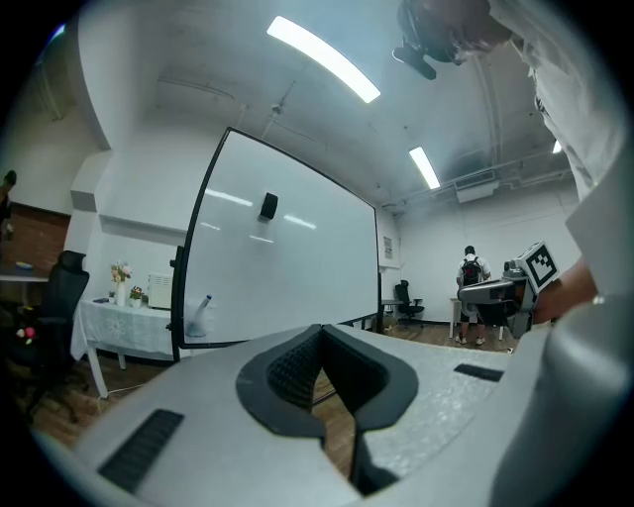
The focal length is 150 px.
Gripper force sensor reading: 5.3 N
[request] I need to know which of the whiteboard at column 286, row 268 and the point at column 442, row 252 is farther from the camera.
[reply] The point at column 442, row 252.
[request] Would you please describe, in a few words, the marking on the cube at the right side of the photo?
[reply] A black-and-white square marker pattern
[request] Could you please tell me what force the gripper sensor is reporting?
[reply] The gripper force sensor is reporting 5.3 N.
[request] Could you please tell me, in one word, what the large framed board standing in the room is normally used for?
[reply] Writing
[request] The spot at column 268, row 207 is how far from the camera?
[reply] Around 58.2 centimetres.
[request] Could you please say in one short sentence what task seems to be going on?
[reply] Someone seems to be operating hand-held grippers in a room, with no object held in the open jaws.
